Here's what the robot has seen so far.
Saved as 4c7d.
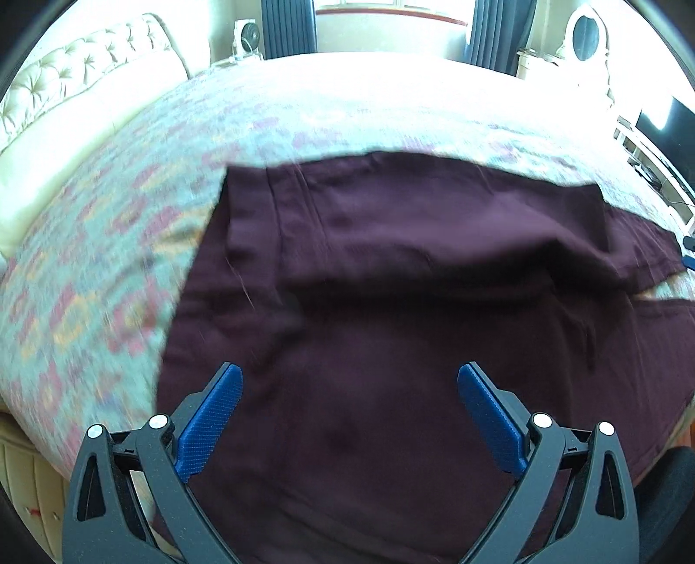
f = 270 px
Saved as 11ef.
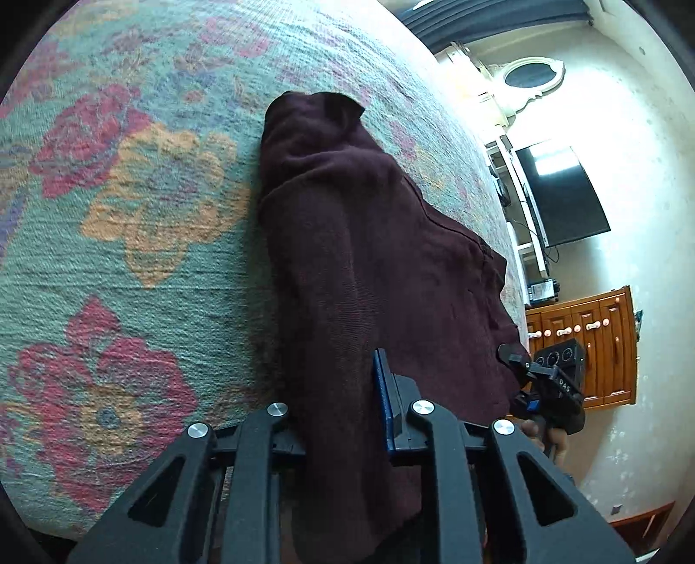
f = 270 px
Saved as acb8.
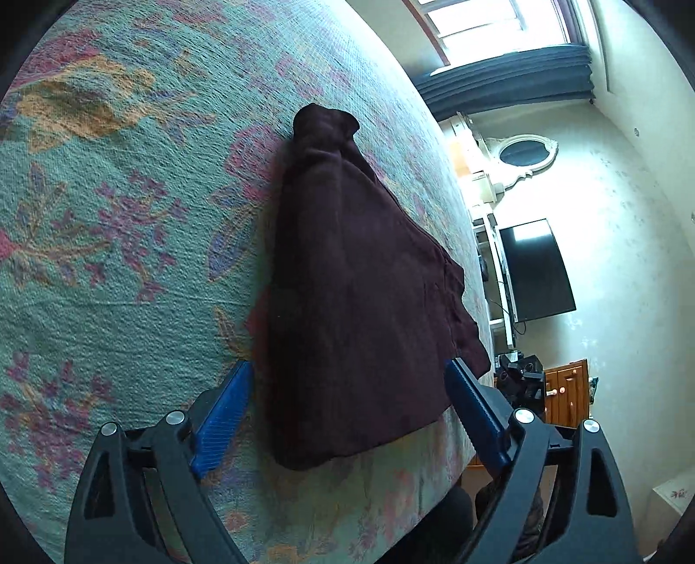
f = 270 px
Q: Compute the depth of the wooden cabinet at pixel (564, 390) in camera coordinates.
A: 43.4 inches
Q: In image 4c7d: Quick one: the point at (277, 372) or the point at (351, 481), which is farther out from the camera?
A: The point at (277, 372)
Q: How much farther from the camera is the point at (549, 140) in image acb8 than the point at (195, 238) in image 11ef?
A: 70.2 inches
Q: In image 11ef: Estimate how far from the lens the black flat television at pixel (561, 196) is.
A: 47.9 inches
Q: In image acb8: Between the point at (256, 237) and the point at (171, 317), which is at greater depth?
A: The point at (256, 237)
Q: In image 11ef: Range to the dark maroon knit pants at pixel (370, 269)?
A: 5.4 inches
